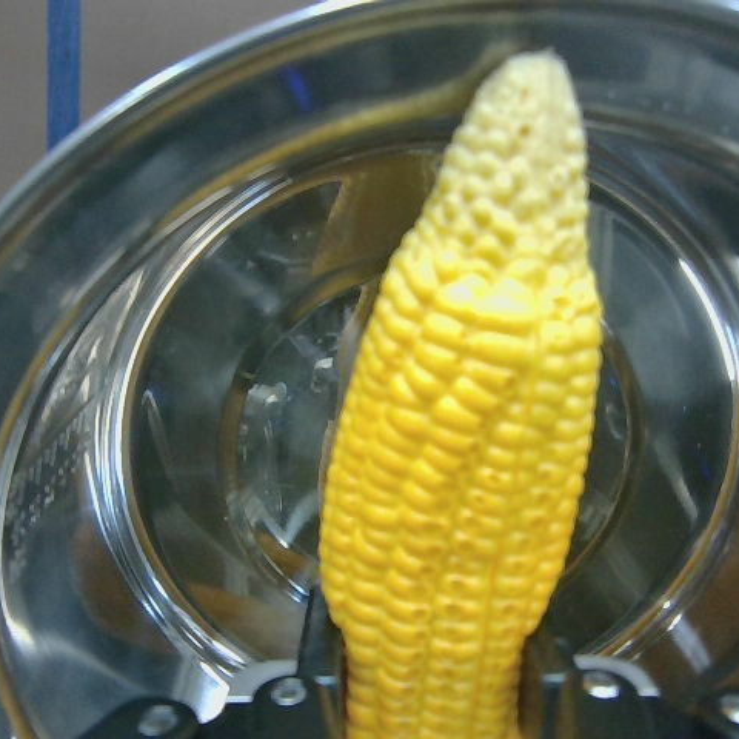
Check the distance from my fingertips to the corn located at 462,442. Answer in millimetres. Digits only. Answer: 72
